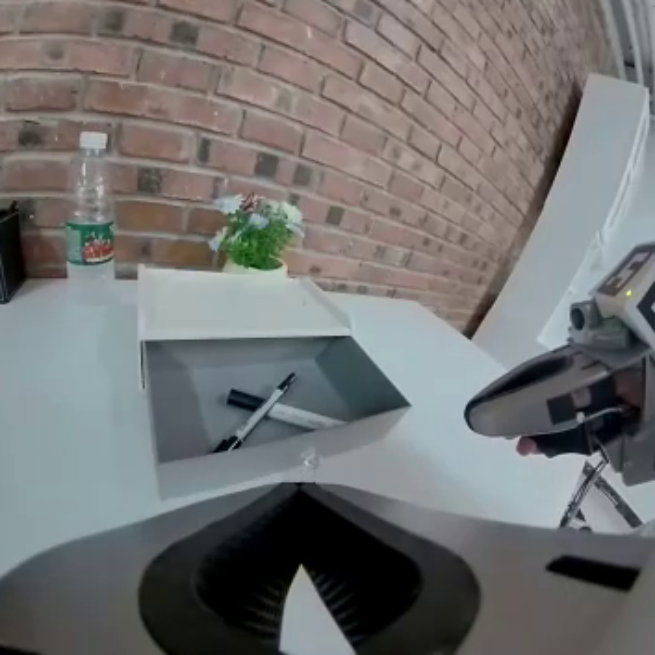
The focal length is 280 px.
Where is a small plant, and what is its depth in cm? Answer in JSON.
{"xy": [258, 232], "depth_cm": 40.3}
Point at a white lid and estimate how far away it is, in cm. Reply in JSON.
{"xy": [89, 140], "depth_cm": 24.9}
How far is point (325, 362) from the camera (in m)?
0.36
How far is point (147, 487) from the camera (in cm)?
18.7
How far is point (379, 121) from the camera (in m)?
0.48
